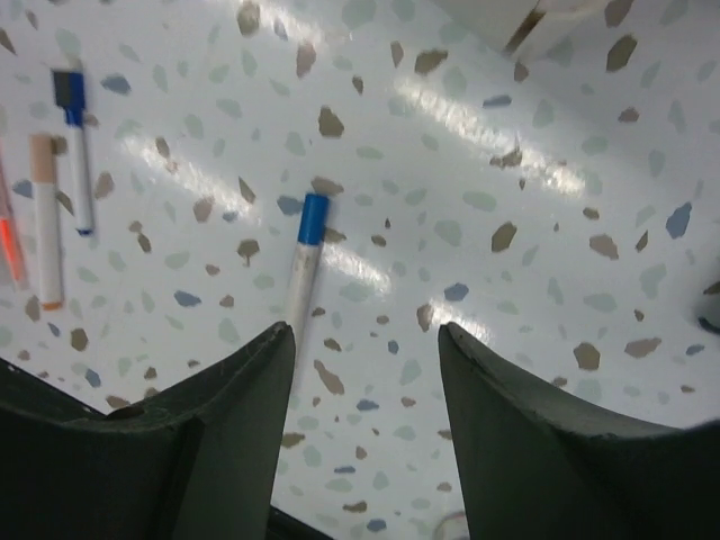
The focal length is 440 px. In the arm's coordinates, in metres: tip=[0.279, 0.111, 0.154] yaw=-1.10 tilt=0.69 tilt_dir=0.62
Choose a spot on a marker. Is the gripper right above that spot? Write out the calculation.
Marker: pixel (9, 242)
Going straight down, the gripper lands at: (393, 261)
Gap right in the image ≈ -0.274 m
Gap up in the image ≈ 0.010 m
Image right, in the arm's axes = (cos(yaw), sin(yaw)) = (cos(-1.10), sin(-1.10)) = (0.454, -0.891)
Image up, in the arm's axes = (-sin(yaw), cos(yaw)) = (0.891, 0.454)
Move = gap right × image right + gap up × image up = -0.274 × (0.454, -0.891) + 0.010 × (0.891, 0.454) = (-0.115, 0.249) m
Target = tip + move = (0.279, 0.111) + (-0.115, 0.249) = (0.164, 0.360) m
Length of the move = √((-0.115)² + 0.249²) = 0.274 m
Lined up (within 0.02 m)? 0.274 ≥ 0.02, so no
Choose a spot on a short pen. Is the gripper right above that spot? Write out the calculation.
Short pen: pixel (77, 158)
Going straight down, the gripper lands at: (393, 261)
Gap right in the image ≈ -0.211 m
Gap up in the image ≈ 0.068 m
Image right, in the arm's axes = (cos(yaw), sin(yaw)) = (cos(-1.10), sin(-1.10)) = (0.454, -0.891)
Image up, in the arm's axes = (-sin(yaw), cos(yaw)) = (0.891, 0.454)
Move = gap right × image right + gap up × image up = -0.211 × (0.454, -0.891) + 0.068 × (0.891, 0.454) = (-0.035, 0.219) m
Target = tip + move = (0.279, 0.111) + (-0.035, 0.219) = (0.244, 0.330) m
Length of the move = √((-0.035)² + 0.219²) = 0.222 m
Lined up (within 0.02 m)? 0.222 ≥ 0.02, so no
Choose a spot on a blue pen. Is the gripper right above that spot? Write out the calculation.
Blue pen: pixel (304, 264)
Going straight down, the gripper lands at: (393, 261)
Gap right in the image ≈ -0.055 m
Gap up in the image ≈ -0.001 m
Image right, in the arm's axes = (cos(yaw), sin(yaw)) = (cos(-1.10), sin(-1.10)) = (0.454, -0.891)
Image up, in the arm's axes = (-sin(yaw), cos(yaw)) = (0.891, 0.454)
Move = gap right × image right + gap up × image up = -0.055 × (0.454, -0.891) + (-0.001) × (0.891, 0.454) = (-0.026, 0.049) m
Target = tip + move = (0.279, 0.111) + (-0.026, 0.049) = (0.253, 0.160) m
Length of the move = √((-0.026)² + 0.049²) = 0.055 m
Lined up (within 0.02 m)? 0.055 ≥ 0.02, so no
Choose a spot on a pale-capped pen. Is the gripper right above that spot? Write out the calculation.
Pale-capped pen: pixel (45, 225)
Going straight down, the gripper lands at: (393, 261)
Gap right in the image ≈ -0.246 m
Gap up in the image ≈ 0.022 m
Image right, in the arm's axes = (cos(yaw), sin(yaw)) = (cos(-1.10), sin(-1.10)) = (0.454, -0.891)
Image up, in the arm's axes = (-sin(yaw), cos(yaw)) = (0.891, 0.454)
Move = gap right × image right + gap up × image up = -0.246 × (0.454, -0.891) + 0.022 × (0.891, 0.454) = (-0.092, 0.229) m
Target = tip + move = (0.279, 0.111) + (-0.092, 0.229) = (0.187, 0.340) m
Length of the move = √((-0.092)² + 0.229²) = 0.247 m
Lined up (within 0.02 m)? 0.247 ≥ 0.02, so no
